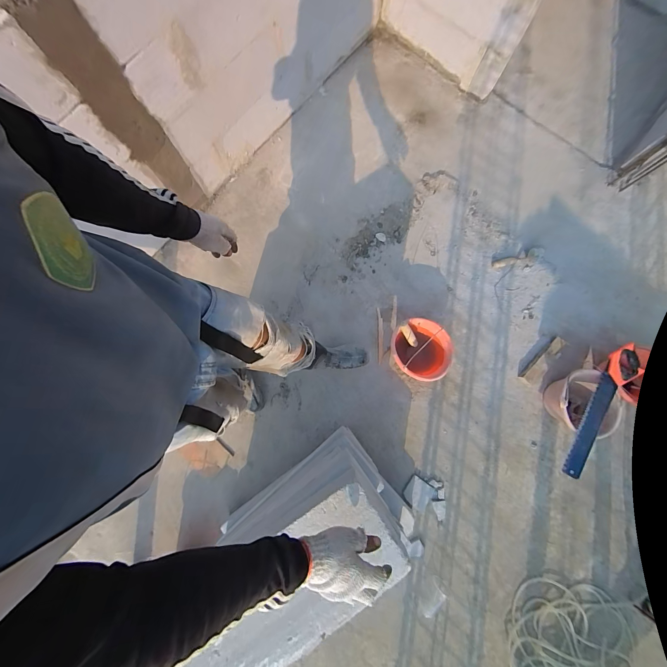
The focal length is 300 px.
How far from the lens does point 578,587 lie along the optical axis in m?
1.236

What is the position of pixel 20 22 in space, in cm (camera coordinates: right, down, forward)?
(-73.2, -72.7, 70.9)

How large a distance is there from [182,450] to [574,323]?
1923mm

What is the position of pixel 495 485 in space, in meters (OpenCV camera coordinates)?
(0.702, 0.659, 1.313)

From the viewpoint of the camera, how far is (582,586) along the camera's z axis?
1239 millimetres

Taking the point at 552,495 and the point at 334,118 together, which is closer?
the point at 552,495

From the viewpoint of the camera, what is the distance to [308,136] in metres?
1.785

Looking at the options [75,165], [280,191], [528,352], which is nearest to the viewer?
[75,165]

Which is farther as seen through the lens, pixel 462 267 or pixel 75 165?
pixel 462 267

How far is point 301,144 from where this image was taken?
176.6cm

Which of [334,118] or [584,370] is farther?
[334,118]

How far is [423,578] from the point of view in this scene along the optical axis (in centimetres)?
121.5

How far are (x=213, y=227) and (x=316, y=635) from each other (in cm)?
79.4

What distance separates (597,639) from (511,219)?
1858 millimetres

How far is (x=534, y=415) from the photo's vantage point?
138.4cm

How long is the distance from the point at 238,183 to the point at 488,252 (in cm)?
137.8

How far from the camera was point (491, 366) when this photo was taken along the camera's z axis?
4.669ft

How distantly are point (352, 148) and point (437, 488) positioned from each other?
6.153ft

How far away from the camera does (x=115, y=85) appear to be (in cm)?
93.1

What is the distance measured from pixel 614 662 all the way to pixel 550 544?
41.1cm

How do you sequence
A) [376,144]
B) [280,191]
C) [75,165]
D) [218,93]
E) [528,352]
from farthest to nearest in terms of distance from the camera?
[376,144]
[280,191]
[528,352]
[218,93]
[75,165]

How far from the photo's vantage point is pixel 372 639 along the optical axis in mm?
1221

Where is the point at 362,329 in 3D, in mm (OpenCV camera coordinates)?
(139, -19, 1451)
